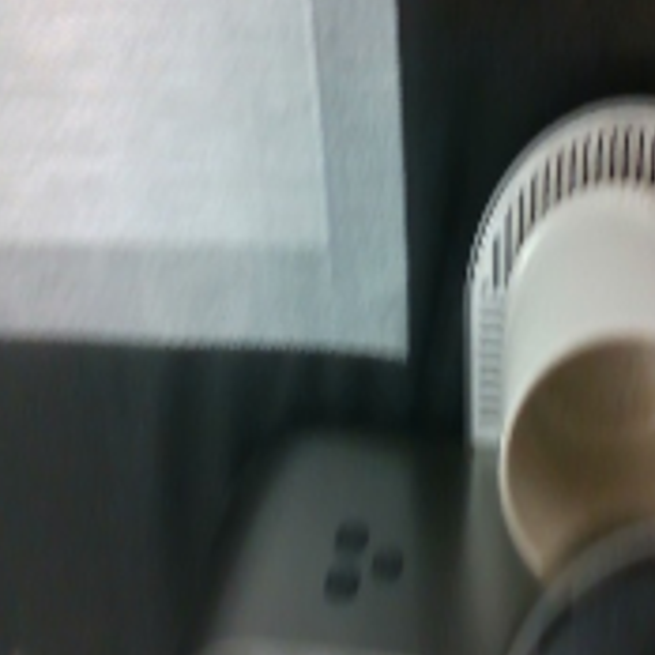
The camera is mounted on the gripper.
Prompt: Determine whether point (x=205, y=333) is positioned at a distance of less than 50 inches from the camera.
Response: yes

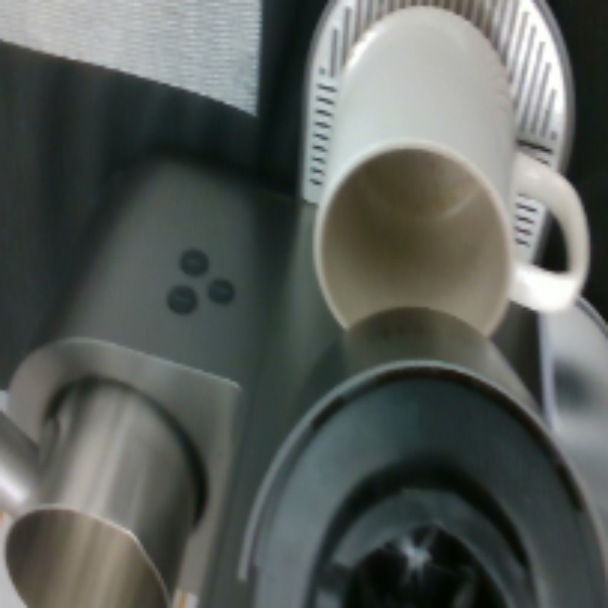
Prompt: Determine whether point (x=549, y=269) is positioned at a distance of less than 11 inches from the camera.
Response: no

